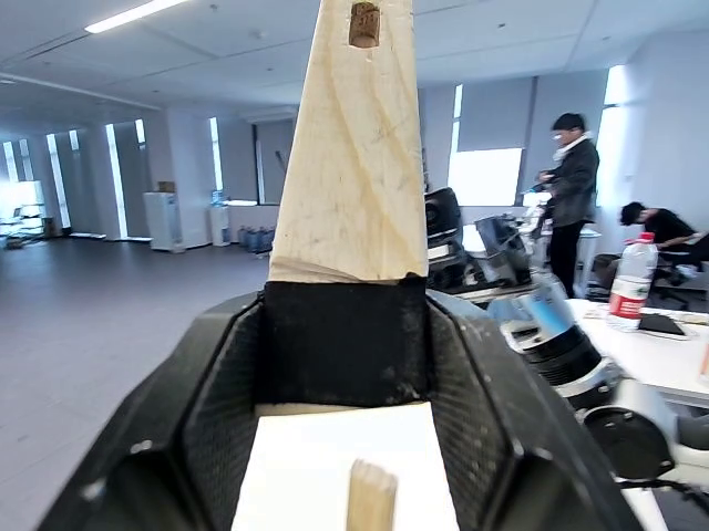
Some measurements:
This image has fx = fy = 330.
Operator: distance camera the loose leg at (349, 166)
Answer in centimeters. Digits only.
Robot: 9.2
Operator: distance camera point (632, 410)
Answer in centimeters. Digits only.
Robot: 28.3
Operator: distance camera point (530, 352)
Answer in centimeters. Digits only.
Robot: 31.8
